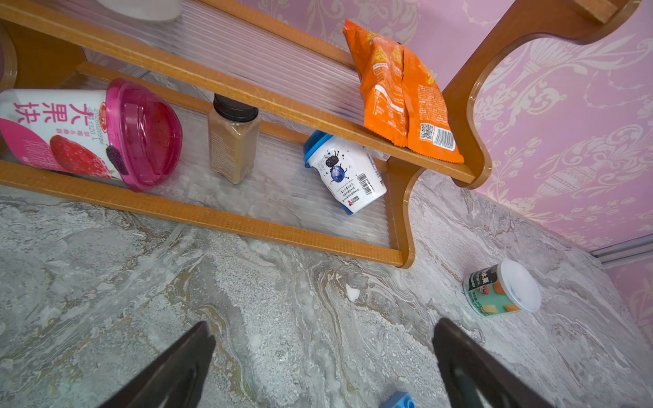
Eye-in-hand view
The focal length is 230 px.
Sweeping a vertical line from the image's left edge toward its right, would it reach the orange snack packet at [377, 54] before the pink-lidded cup?
no

Seen from the reverse side of a transparent slide of this photo, which side of the orange snack packet at [377, 54] is the pink-lidded cup on: left or right?
right

If a banner gradually covered the image from the top down, which of the orange snack packet at [377, 54] or the pink-lidded cup would be hidden first?
the orange snack packet

Pushing the wooden rack at [576, 17] from its left side in the image, would it travel toward the edge or the middle of the photo?
the edge

If paint floods the photo upward from the bottom, does the orange snack packet at [377, 54] stay clear of it longer than the pink-lidded cup?
yes

Which half of the picture would contain the part of the wooden rack at [576, 17], right or left, after a flip that keeps the left and right edges where they are?
right

